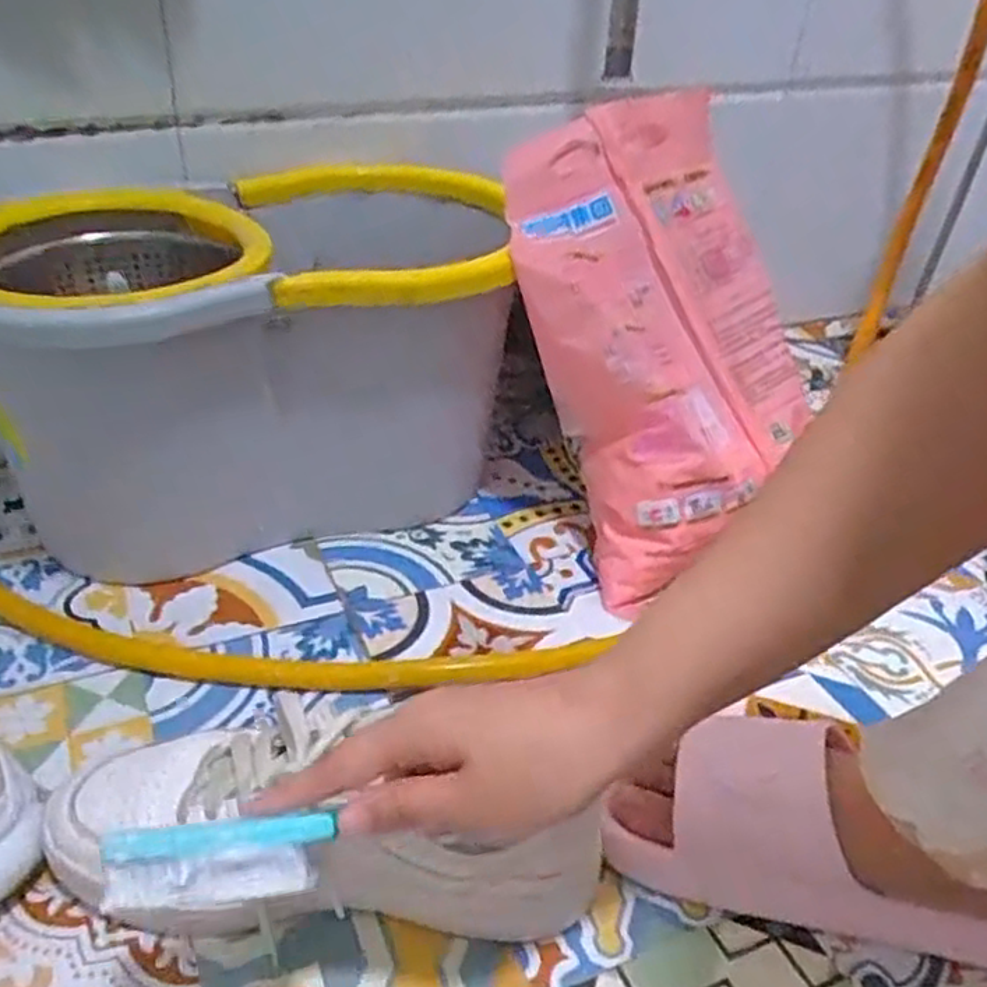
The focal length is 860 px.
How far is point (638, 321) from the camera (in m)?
0.627
